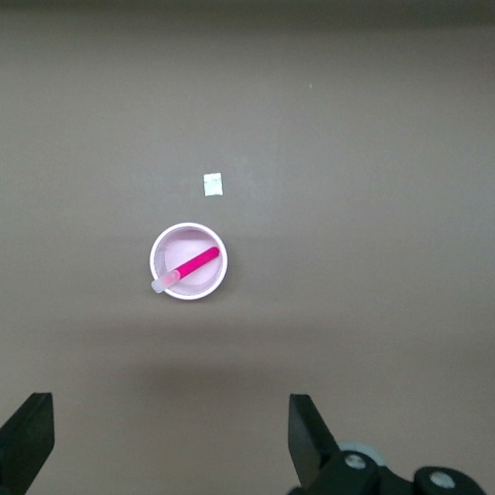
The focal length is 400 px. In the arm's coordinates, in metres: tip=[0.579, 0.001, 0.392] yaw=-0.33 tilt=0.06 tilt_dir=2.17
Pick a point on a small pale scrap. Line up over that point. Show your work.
Small pale scrap: at (211, 179)
Going straight down, the gripper lands at: (204, 281)
Error right in the picture: about 0.013 m
Error up in the picture: about 0.141 m
Picture right, in the arm's axes = (cos(yaw), sin(yaw)) = (cos(-0.33), sin(-0.33)) = (0.946, -0.324)
Picture up, in the arm's axes = (-sin(yaw), cos(yaw)) = (0.324, 0.946)
Move = error right * picture right + error up * picture up = 0.013 * (0.946, -0.324) + 0.141 * (0.324, 0.946) = (0.058, 0.129) m
New position = tip + move = (0.579, 0.001) + (0.058, 0.129) = (0.637, 0.130) m
Length of the move = sqrt(0.058^2 + 0.129^2) = 0.141 m
Lined up to begin with (within 0.02 m)? 0.141 >= 0.02, so no
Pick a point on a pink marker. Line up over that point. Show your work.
Pink marker: at (164, 283)
Going straight down, the gripper lands at: (204, 281)
Error right in the picture: about -0.043 m
Error up in the picture: about 0.009 m
Picture right, in the arm's axes = (cos(yaw), sin(yaw)) = (cos(-0.33), sin(-0.33)) = (0.946, -0.324)
Picture up, in the arm's axes = (-sin(yaw), cos(yaw)) = (0.324, 0.946)
Move = error right * picture right + error up * picture up = -0.043 * (0.946, -0.324) + 0.009 * (0.324, 0.946) = (-0.038, 0.022) m
New position = tip + move = (0.579, 0.001) + (-0.038, 0.022) = (0.541, 0.023) m
Length of the move = sqrt((-0.038)^2 + 0.022^2) = 0.044 m
Lined up to begin with (within 0.02 m)? 0.044 >= 0.02, so no
